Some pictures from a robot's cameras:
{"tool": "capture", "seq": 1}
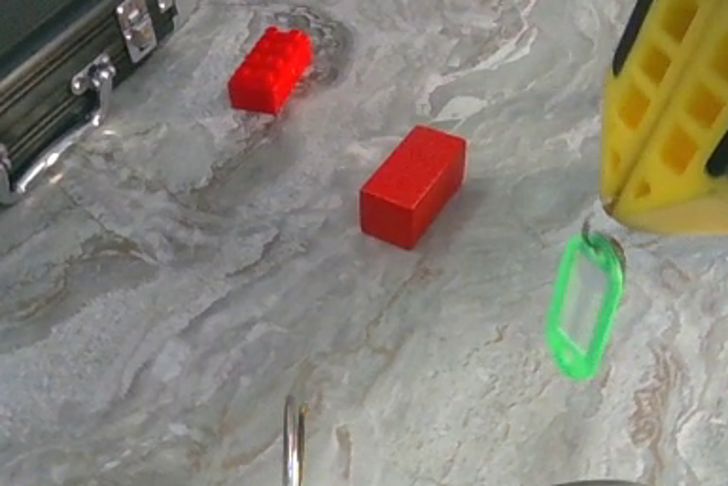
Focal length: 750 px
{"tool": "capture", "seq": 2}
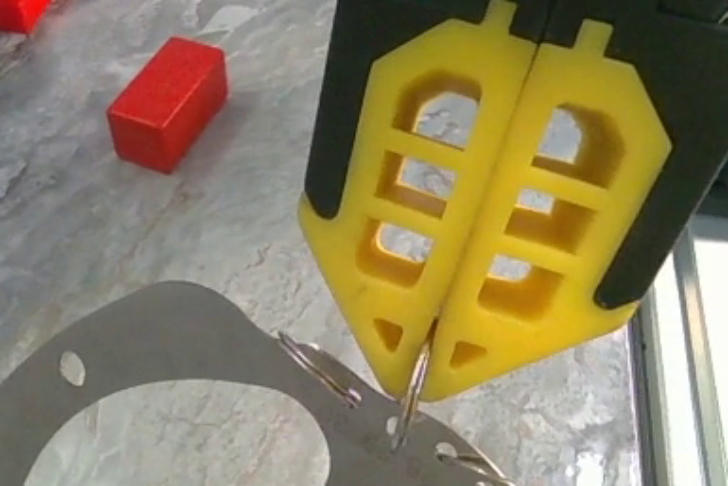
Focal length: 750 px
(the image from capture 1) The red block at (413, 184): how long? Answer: My estimate is 6.7 cm.
